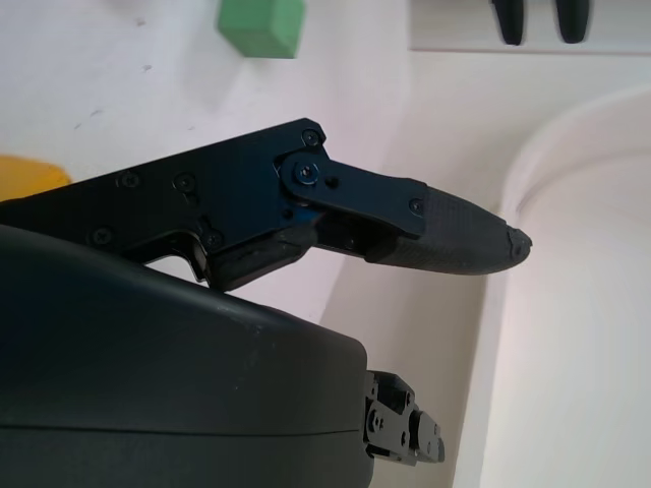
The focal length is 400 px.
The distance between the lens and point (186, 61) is 28 centimetres.
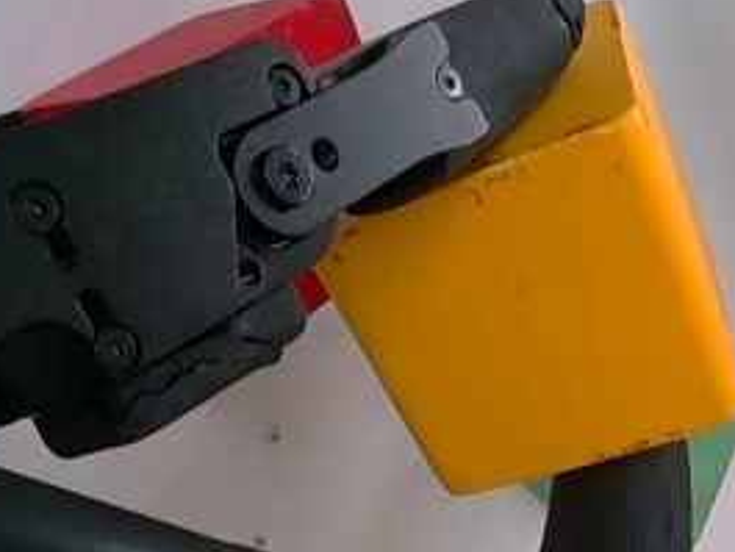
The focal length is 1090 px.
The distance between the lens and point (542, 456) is 13 centimetres.
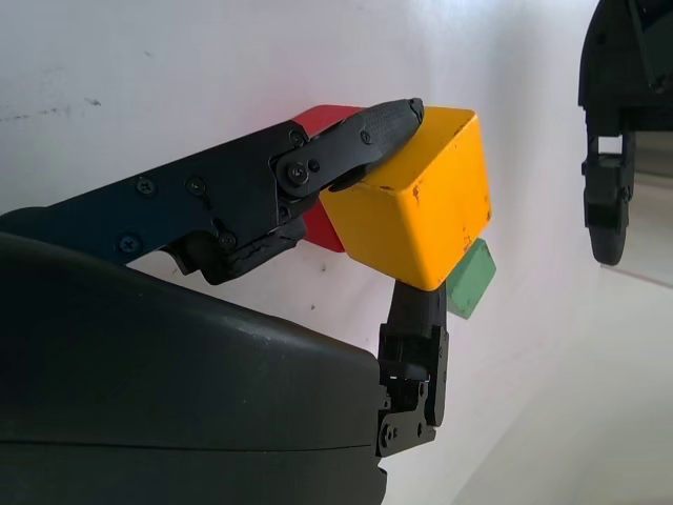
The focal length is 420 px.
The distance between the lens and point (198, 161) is 8 centimetres.
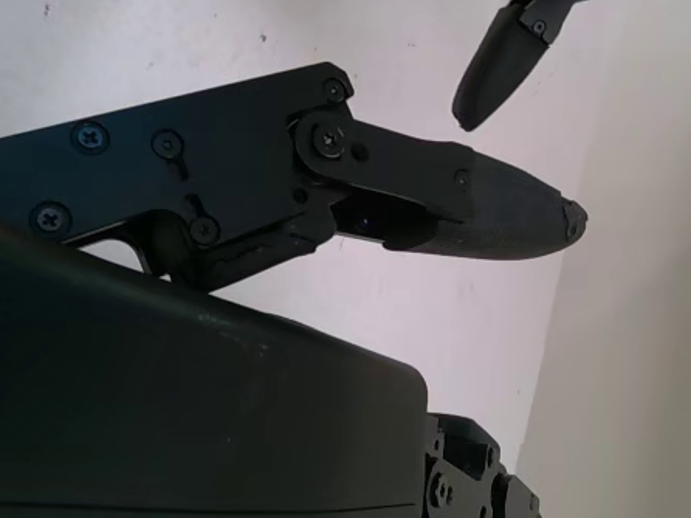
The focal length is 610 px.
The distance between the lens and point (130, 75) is 20 centimetres.
